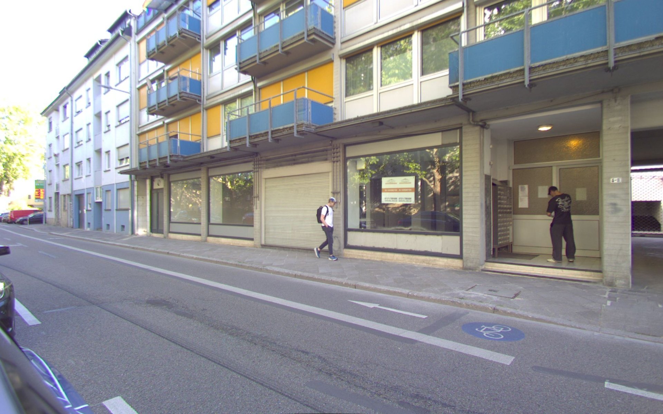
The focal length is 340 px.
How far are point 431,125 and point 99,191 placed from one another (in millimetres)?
27032

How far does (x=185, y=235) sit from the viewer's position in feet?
55.8

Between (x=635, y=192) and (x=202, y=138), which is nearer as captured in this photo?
(x=635, y=192)

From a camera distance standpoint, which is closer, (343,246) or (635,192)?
(635,192)

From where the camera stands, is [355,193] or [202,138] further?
[202,138]

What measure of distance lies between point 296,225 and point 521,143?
7188mm

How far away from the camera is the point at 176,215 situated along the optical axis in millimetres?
18723

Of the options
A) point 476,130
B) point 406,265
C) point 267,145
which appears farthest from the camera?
point 267,145

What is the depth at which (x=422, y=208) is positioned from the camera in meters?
14.4

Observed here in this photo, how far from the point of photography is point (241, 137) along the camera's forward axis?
1146cm

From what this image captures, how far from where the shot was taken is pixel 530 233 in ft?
30.4

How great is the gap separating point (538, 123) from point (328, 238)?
231 inches

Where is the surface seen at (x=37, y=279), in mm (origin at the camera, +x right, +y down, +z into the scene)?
(-6803, 1687, 8117)

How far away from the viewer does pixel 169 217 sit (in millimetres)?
18333

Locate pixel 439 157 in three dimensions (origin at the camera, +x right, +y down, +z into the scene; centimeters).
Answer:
(330, -139, 1009)

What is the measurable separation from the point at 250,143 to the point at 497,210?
295 inches

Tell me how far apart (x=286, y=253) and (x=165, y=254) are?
16.4 ft

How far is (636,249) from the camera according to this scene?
19.7ft

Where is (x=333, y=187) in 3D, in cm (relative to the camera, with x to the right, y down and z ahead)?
(23, -54, 1060)

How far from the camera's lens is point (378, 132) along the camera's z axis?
9543 mm

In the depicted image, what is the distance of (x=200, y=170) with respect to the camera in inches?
628

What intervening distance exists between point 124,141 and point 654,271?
25.7 metres

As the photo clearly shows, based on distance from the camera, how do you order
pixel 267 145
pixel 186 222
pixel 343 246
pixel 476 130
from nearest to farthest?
pixel 476 130
pixel 343 246
pixel 267 145
pixel 186 222
